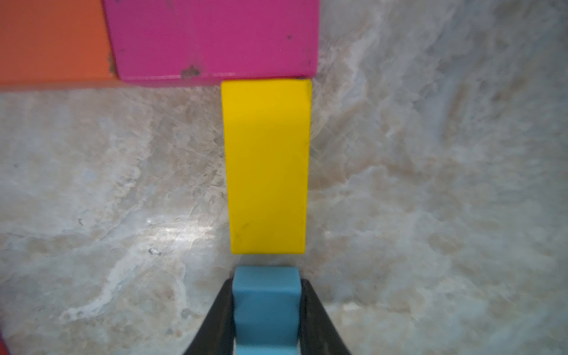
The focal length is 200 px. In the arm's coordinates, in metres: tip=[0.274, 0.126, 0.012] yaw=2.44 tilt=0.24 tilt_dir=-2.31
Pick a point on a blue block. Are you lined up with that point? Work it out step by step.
Blue block: pixel (267, 287)
Where the gripper would land: (273, 291)
Offset right in the picture ≈ -0.003 m
Offset up in the picture ≈ 0.013 m
Picture right, in the arm's axes = (cos(yaw), sin(yaw)) = (cos(2.44), sin(2.44)) = (-0.764, 0.645)
Picture up, in the arm's axes = (-sin(yaw), cos(yaw)) = (-0.645, -0.764)
Move = offset right · picture right + offset up · picture up = -0.003 · (-0.764, 0.645) + 0.013 · (-0.645, -0.764) = (-0.006, -0.012) m
Goal = tip + move = (0.274, 0.126) + (-0.006, -0.012) = (0.268, 0.114) m
Length of the move = √((-0.006)² + (-0.012)²) = 0.013 m
Lined up (within 0.02 m)? 0.013 < 0.02, so yes
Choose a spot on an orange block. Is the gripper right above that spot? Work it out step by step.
Orange block: pixel (56, 53)
Where the gripper would land: (273, 291)
Offset right in the picture ≈ -0.067 m
Offset up in the picture ≈ 0.092 m
Picture right, in the arm's axes = (cos(yaw), sin(yaw)) = (cos(2.44), sin(2.44)) = (-0.764, 0.645)
Picture up, in the arm's axes = (-sin(yaw), cos(yaw)) = (-0.645, -0.764)
Move = offset right · picture right + offset up · picture up = -0.067 · (-0.764, 0.645) + 0.092 · (-0.645, -0.764) = (-0.008, -0.114) m
Goal = tip + move = (0.274, 0.126) + (-0.008, -0.114) = (0.266, 0.012) m
Length of the move = √((-0.008)² + (-0.114)²) = 0.114 m
Lined up (within 0.02 m)? 0.114 ≥ 0.02, so no
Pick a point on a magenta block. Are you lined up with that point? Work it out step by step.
Magenta block: pixel (180, 42)
Where the gripper would land: (273, 291)
Offset right in the picture ≈ -0.029 m
Offset up in the picture ≈ 0.095 m
Picture right, in the arm's axes = (cos(yaw), sin(yaw)) = (cos(2.44), sin(2.44)) = (-0.764, 0.645)
Picture up, in the arm's axes = (-sin(yaw), cos(yaw)) = (-0.645, -0.764)
Move = offset right · picture right + offset up · picture up = -0.029 · (-0.764, 0.645) + 0.095 · (-0.645, -0.764) = (-0.039, -0.091) m
Goal = tip + move = (0.274, 0.126) + (-0.039, -0.091) = (0.235, 0.035) m
Length of the move = √((-0.039)² + (-0.091)²) = 0.099 m
Lined up (within 0.02 m)? 0.099 ≥ 0.02, so no
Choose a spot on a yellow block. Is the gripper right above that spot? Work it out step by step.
Yellow block: pixel (265, 106)
Where the gripper would land: (273, 291)
Offset right in the picture ≈ -0.003 m
Offset up in the picture ≈ 0.078 m
Picture right, in the arm's axes = (cos(yaw), sin(yaw)) = (cos(2.44), sin(2.44)) = (-0.764, 0.645)
Picture up, in the arm's axes = (-sin(yaw), cos(yaw)) = (-0.645, -0.764)
Move = offset right · picture right + offset up · picture up = -0.003 · (-0.764, 0.645) + 0.078 · (-0.645, -0.764) = (-0.048, -0.062) m
Goal = tip + move = (0.274, 0.126) + (-0.048, -0.062) = (0.226, 0.064) m
Length of the move = √((-0.048)² + (-0.062)²) = 0.078 m
Lined up (within 0.02 m)? 0.078 ≥ 0.02, so no
